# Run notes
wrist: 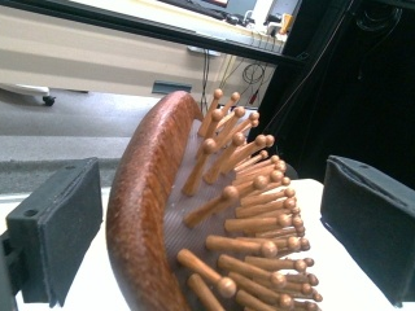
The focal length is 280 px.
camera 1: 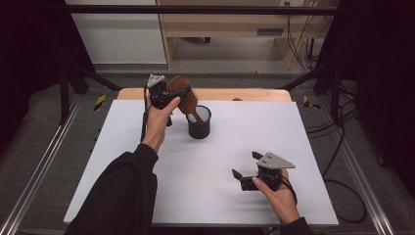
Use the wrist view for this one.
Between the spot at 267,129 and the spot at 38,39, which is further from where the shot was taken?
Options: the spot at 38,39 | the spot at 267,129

the spot at 267,129

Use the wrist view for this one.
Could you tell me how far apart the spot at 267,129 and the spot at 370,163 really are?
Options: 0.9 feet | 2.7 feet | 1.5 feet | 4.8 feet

1.5 feet

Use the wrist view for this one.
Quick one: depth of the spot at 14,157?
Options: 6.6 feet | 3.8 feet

3.8 feet

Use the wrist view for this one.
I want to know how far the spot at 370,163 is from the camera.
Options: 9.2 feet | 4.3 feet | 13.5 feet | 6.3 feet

4.3 feet

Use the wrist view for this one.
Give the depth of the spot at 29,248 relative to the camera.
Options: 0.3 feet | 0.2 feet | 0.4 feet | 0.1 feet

0.2 feet

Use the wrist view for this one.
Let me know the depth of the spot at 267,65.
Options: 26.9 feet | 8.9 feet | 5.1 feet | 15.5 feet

5.1 feet

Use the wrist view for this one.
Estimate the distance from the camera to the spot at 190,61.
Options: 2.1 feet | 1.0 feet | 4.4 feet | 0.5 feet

4.4 feet

